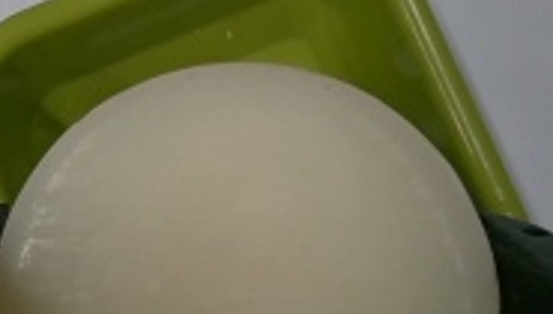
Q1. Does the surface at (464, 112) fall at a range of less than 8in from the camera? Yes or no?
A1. Yes.

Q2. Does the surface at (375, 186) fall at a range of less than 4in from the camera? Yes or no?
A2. Yes.

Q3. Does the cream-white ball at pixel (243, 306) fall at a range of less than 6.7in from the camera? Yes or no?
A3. Yes.

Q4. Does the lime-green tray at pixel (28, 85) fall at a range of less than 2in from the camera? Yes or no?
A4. No.

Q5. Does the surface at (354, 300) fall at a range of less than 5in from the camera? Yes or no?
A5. Yes.

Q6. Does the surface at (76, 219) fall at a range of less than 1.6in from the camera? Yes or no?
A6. No.

